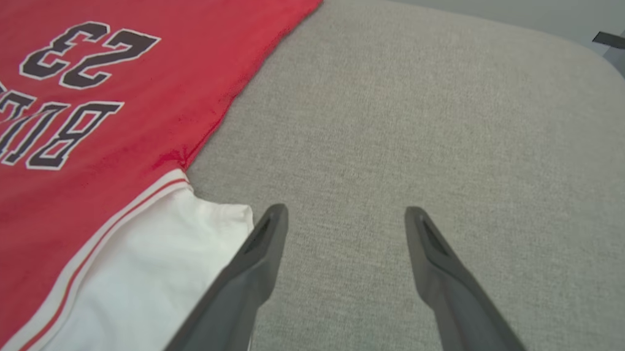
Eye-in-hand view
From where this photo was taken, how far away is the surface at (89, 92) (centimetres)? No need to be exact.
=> 25 cm
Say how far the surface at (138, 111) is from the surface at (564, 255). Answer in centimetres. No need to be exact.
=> 32 cm
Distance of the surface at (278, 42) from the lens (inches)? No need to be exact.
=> 12 in
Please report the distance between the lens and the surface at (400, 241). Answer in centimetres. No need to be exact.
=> 19 cm
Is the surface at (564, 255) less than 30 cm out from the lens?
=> yes
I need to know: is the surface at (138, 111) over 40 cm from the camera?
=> no
